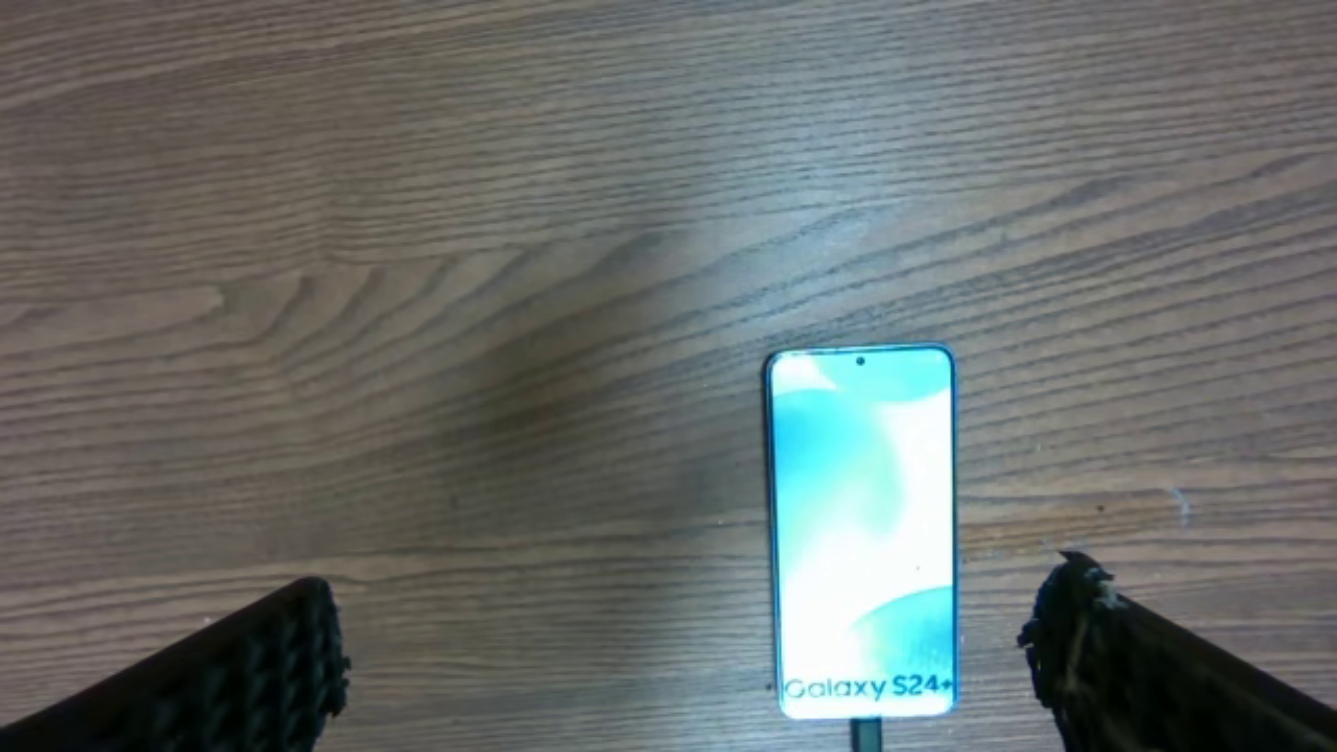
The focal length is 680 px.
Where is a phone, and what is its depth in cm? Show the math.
Location: (861, 400)
Endpoints: (774, 533), (955, 530)
Apparent span = sqrt((955 - 774)^2 + (533 - 530)^2) = 181 px
Real span: about 7.4 cm
Distance = focal length * real span / apparent span = 680 * 7.4 / 181 = 27.8 cm
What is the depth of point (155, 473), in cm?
29.4
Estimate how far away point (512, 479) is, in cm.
28.9
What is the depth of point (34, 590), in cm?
30.2
